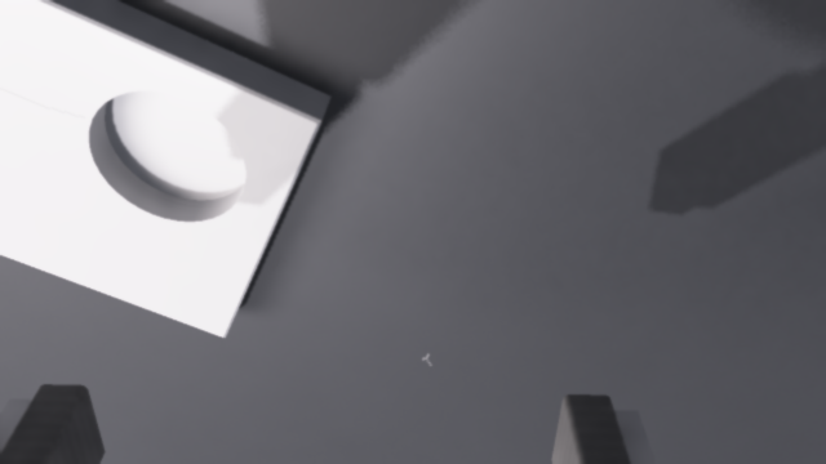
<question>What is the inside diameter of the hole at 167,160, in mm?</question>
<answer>28 mm</answer>
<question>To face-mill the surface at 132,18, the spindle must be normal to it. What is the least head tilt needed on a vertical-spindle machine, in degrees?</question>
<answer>90 degrees</answer>
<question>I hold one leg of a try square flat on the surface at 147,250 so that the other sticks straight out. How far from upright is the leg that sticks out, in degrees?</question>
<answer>0 degrees</answer>
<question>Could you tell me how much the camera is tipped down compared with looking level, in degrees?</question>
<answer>49 degrees</answer>
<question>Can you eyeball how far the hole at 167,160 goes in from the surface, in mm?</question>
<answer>7 mm</answer>
